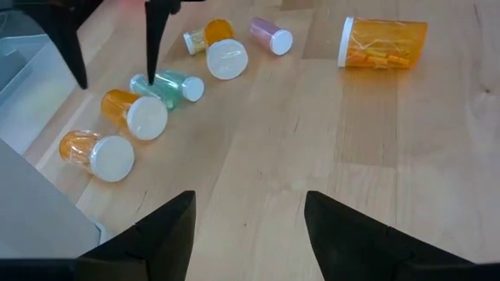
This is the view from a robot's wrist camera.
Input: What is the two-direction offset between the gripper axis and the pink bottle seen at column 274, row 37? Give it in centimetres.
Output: 4.7 cm to the right, 7.7 cm up
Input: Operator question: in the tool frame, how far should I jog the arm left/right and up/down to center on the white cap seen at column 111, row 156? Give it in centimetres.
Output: 11.9 cm to the left, 3.5 cm down
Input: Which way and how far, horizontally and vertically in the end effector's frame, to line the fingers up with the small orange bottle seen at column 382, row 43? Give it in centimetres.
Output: 13.7 cm to the right, 6.8 cm up
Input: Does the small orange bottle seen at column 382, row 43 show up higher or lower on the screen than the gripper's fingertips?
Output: Higher
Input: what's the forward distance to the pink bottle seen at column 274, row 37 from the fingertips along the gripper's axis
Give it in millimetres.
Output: Approx. 252 mm
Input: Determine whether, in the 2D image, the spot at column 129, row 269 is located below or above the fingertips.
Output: Below
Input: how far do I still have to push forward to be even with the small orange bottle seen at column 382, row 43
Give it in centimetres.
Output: Approx. 18.6 cm
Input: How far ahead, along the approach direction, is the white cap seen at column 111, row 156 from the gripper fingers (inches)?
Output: Approx. 6.3 in
